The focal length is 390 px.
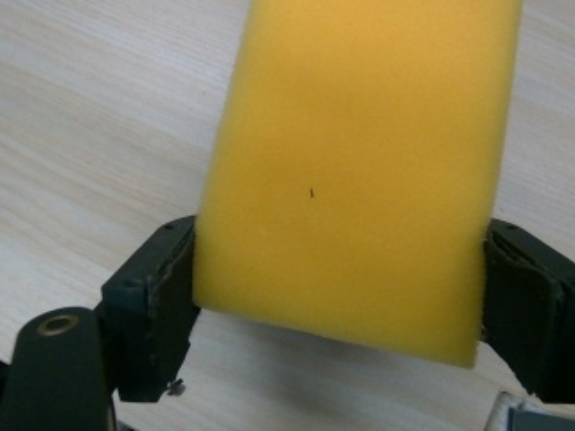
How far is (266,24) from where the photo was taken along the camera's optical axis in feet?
0.315

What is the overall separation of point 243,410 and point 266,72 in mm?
119

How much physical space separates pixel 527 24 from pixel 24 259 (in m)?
0.243

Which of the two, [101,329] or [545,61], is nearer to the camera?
[101,329]

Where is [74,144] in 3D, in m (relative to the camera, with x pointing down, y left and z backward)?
(-0.030, 0.091, -0.170)

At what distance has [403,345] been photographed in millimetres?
86

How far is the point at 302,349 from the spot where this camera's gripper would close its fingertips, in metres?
0.057

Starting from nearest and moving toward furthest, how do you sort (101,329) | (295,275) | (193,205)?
(101,329)
(295,275)
(193,205)

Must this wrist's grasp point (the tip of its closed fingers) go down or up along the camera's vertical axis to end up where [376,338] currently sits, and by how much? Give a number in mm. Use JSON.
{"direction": "down", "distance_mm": 19}

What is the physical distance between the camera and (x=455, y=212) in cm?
8.7

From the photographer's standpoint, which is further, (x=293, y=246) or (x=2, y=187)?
(x=2, y=187)

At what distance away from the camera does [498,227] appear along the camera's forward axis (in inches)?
3.51

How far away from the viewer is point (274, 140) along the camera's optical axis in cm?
9.2

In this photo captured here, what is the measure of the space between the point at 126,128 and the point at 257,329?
10.2 cm

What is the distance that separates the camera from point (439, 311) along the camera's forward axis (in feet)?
0.280

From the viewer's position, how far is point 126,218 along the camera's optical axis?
0.162m

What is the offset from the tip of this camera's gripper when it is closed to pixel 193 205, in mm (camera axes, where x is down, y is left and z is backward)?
(-13, 51, -50)

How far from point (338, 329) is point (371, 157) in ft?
0.131

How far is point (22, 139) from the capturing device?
0.562 ft

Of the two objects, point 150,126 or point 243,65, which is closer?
point 243,65

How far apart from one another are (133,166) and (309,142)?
0.338 feet

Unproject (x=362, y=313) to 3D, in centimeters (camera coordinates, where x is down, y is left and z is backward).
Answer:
(2.2, -1.7, -8.6)

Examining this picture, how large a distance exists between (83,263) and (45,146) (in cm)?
5.5

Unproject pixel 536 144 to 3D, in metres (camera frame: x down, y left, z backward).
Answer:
(-0.031, -0.107, -0.164)

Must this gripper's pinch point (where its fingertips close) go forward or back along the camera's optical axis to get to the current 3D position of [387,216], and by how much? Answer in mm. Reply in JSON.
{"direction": "back", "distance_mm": 24}

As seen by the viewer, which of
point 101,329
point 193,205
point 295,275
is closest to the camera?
point 101,329

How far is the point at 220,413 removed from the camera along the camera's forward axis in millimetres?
145
